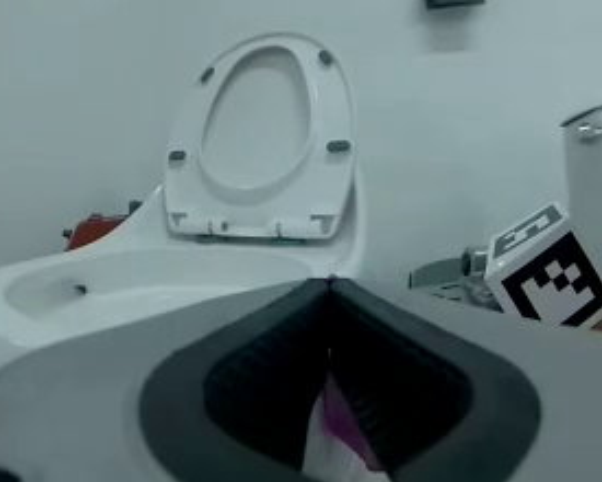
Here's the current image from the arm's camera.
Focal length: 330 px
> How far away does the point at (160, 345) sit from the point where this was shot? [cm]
Approx. 8.3 cm.
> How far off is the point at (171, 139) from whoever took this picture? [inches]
Approx. 24.3 in.
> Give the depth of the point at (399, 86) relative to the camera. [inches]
Approx. 31.9 in.
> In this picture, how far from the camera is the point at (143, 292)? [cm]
Approx. 50.2 cm.
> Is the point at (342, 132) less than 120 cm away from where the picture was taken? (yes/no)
Yes.
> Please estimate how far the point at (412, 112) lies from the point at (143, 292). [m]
Approx. 0.753 m.
